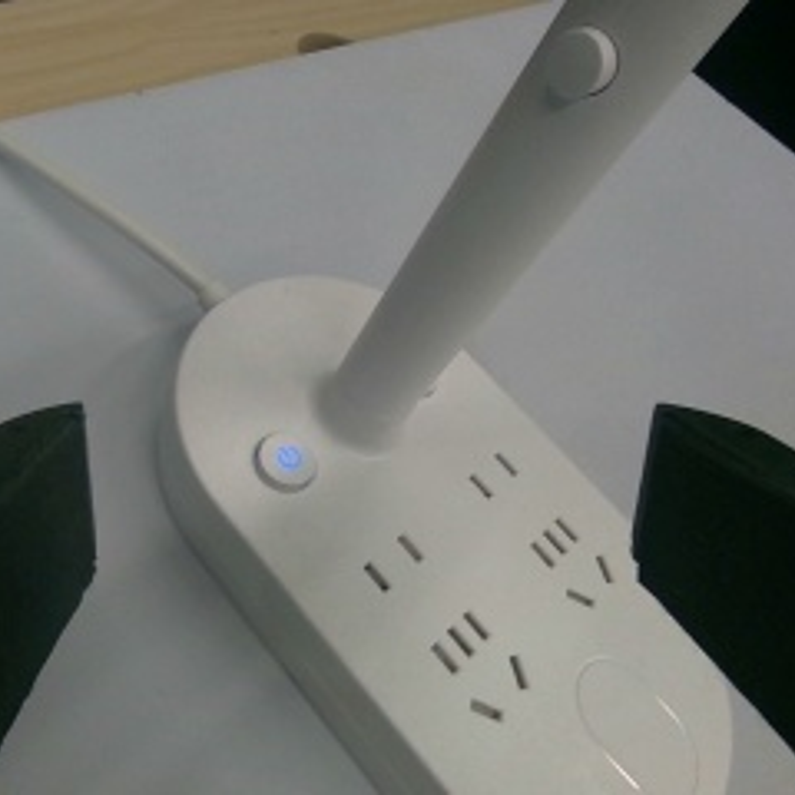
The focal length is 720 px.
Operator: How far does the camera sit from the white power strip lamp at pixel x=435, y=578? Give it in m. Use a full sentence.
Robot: The estimated depth of the white power strip lamp at pixel x=435, y=578 from the camera is 0.180 metres.
